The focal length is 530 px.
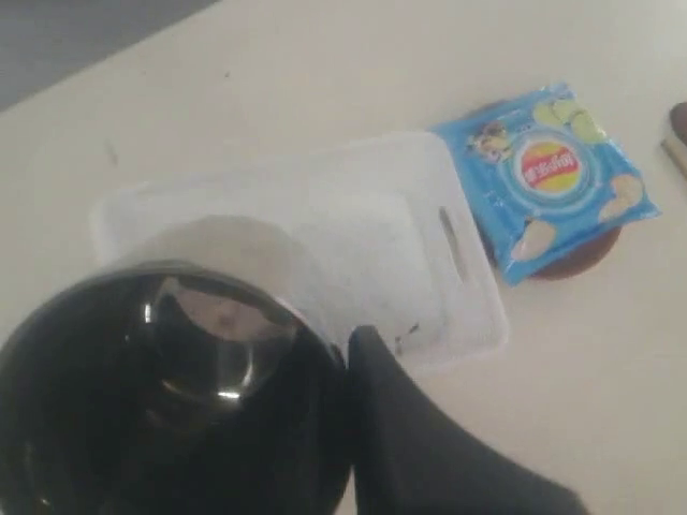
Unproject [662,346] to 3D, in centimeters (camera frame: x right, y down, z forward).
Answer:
(24.0, 8.4, 40.0)

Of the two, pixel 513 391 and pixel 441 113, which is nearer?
pixel 513 391

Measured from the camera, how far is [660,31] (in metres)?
0.48

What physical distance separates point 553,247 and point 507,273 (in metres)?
0.04

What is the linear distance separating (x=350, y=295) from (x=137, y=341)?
0.24 m

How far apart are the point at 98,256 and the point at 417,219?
23.6cm

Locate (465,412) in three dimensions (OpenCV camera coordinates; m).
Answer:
(0.088, 0.127, 0.377)

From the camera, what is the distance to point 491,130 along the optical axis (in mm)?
392

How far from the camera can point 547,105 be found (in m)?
0.40

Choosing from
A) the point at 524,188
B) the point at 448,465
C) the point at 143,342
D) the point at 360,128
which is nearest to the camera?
the point at 448,465

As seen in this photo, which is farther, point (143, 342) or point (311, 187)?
point (311, 187)

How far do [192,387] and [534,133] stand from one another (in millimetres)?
316

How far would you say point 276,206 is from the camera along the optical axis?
1.329ft

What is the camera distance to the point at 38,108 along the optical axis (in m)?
0.42

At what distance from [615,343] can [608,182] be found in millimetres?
121

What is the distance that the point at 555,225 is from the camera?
36.8cm

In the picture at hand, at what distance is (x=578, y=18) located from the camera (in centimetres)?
47.5

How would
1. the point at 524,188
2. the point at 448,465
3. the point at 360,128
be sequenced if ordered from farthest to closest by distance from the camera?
the point at 360,128 → the point at 524,188 → the point at 448,465

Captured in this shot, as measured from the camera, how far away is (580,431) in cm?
37.9

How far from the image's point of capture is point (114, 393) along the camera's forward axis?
0.493ft

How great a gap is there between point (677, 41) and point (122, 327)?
0.52 metres

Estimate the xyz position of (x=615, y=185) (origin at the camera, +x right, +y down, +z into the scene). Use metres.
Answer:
(0.193, -0.034, 0.376)

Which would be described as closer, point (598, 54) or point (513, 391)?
point (513, 391)
